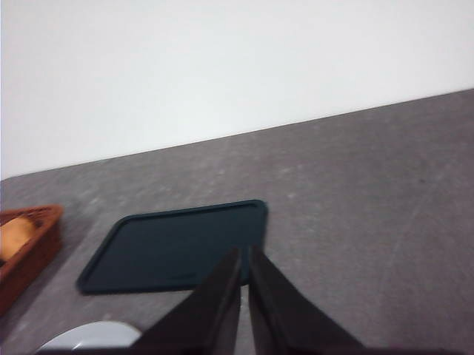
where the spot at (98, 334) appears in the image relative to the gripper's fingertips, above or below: below
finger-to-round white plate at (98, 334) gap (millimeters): 343
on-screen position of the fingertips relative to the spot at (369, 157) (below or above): below
